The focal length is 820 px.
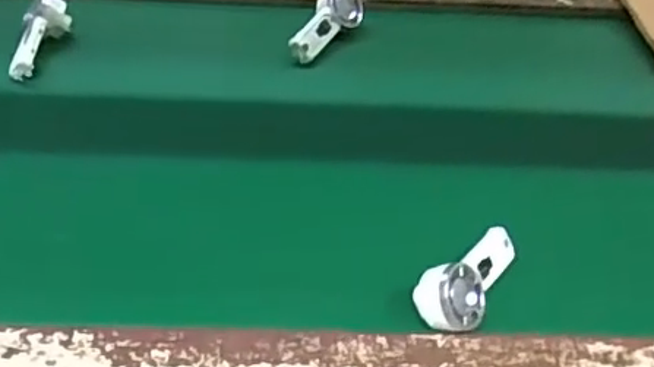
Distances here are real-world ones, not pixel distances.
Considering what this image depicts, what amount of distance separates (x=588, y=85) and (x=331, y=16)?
226 mm

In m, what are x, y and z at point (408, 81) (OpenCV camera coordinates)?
(0.071, -0.089, 0.721)

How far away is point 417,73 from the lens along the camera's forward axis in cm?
72.5

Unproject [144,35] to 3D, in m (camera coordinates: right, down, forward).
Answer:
(-0.160, -0.129, 0.714)

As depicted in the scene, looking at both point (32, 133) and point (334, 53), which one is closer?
point (32, 133)

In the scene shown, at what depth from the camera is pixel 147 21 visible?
0.73 metres

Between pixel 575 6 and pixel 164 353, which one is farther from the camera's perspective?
pixel 575 6

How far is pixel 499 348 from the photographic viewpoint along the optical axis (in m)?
0.47

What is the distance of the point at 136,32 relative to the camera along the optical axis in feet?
2.34

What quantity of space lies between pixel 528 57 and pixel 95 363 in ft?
1.54

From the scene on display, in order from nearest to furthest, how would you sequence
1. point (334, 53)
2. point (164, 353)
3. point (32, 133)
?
point (164, 353) → point (32, 133) → point (334, 53)

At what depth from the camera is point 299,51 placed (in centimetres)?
69.7

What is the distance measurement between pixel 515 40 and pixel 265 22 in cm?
22.4

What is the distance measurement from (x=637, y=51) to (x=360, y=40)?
9.36 inches

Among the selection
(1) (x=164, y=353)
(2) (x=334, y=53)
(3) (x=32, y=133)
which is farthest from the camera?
(2) (x=334, y=53)

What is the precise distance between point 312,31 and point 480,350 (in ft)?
1.10

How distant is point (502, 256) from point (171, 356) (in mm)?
217

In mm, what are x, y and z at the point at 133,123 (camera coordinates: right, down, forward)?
(-164, -51, 689)

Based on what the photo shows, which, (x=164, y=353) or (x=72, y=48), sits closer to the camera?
(x=164, y=353)

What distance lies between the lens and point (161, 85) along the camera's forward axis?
2.275 ft

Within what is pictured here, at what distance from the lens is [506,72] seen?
2.380 feet

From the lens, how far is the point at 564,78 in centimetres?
71.7

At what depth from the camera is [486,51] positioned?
29.12 inches
